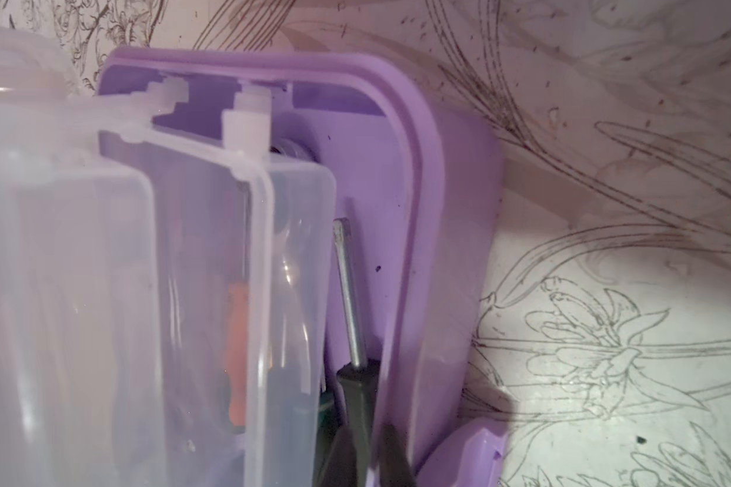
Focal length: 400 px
In the wrist view, how should the gripper be shifted to sit in line with the latch at (469,472)?
Right by 38 millimetres and down by 55 millimetres
Would the hand remain short of the latch at (469,472) following a 50 millimetres forward move along its axis?
No
